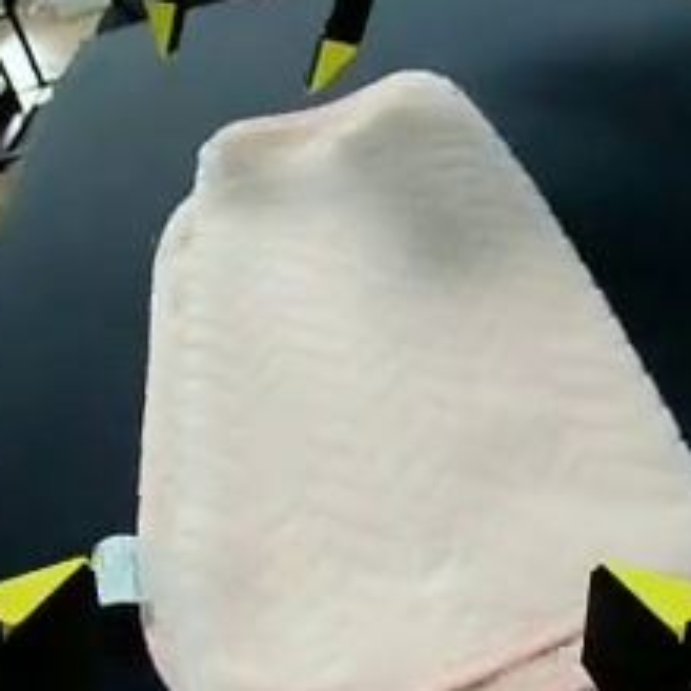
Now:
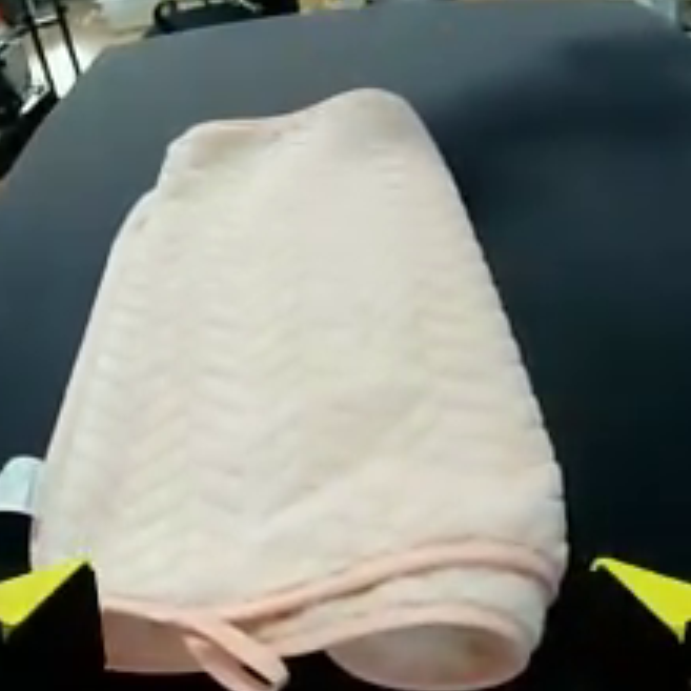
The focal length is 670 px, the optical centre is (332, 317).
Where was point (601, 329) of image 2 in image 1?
[678, 310]
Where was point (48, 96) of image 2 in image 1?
[7, 92]
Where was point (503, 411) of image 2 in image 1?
[644, 430]
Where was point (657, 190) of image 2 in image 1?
out of view
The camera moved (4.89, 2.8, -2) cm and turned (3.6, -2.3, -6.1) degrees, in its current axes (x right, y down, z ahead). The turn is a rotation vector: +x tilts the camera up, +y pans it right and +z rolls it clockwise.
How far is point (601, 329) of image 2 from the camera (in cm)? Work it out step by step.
Match in image 1: (678, 310)
Lens distortion: too large to triangulate
Estimated depth ≈ 31.4 cm
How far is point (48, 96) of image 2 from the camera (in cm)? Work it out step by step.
Match in image 1: (7, 92)
Lens distortion: too large to triangulate
Estimated depth ≈ 242.3 cm
